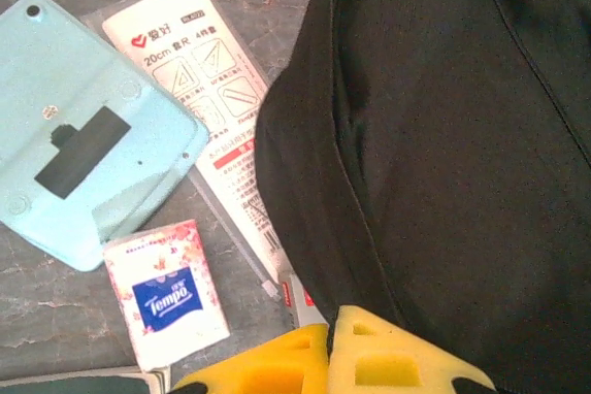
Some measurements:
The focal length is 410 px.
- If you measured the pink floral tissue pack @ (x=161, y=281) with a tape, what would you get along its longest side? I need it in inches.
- Around 2.9 inches.
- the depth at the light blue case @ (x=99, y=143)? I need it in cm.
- Around 23.0 centimeters.
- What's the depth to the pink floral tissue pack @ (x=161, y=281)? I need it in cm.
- Around 23.4 centimeters.
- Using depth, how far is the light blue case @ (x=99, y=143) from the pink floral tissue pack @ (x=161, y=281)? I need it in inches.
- Around 3.4 inches.
